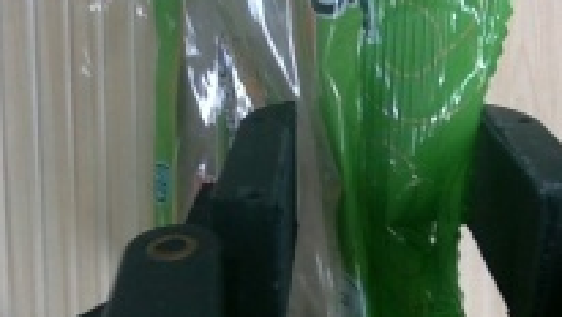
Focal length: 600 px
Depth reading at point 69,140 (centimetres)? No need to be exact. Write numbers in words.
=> twenty centimetres
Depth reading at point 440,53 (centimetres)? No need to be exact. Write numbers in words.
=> eight centimetres
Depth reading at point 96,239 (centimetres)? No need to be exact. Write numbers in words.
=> twenty-one centimetres
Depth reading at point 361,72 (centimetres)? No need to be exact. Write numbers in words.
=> nine centimetres
